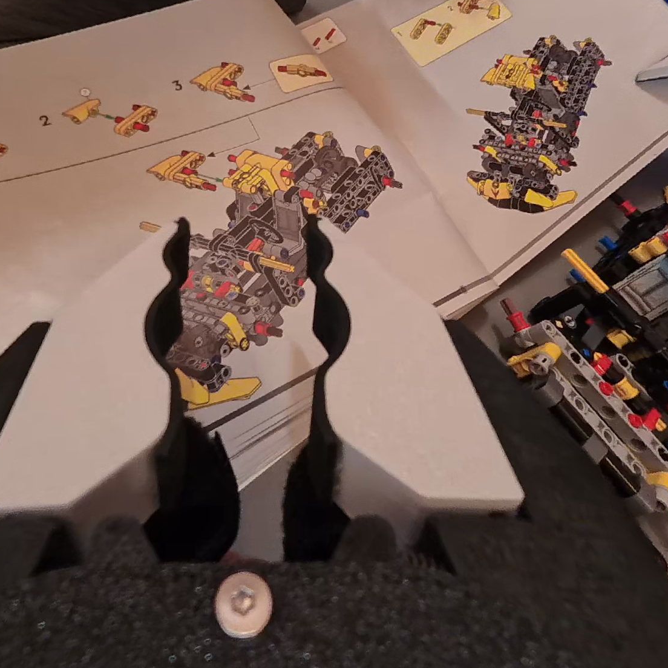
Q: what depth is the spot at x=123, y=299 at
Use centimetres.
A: 9.2 centimetres
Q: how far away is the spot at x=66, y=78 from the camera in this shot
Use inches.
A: 7.3 inches
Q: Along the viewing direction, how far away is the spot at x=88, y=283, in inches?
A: 6.5 inches
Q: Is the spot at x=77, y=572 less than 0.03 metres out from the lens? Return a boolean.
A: false
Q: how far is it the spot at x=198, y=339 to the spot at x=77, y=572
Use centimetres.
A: 13.0 centimetres
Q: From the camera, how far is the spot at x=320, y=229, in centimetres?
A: 12.4 centimetres
